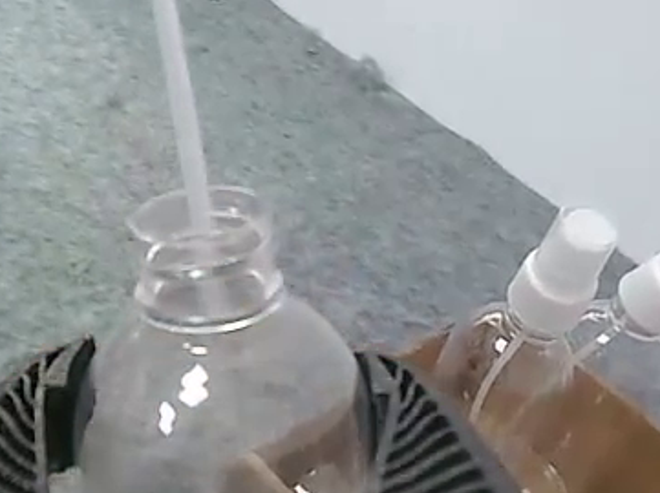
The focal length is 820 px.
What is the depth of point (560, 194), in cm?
52.3
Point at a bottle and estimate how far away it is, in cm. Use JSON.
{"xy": [225, 461], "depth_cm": 11.1}
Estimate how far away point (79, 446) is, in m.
0.12
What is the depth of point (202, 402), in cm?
11.2
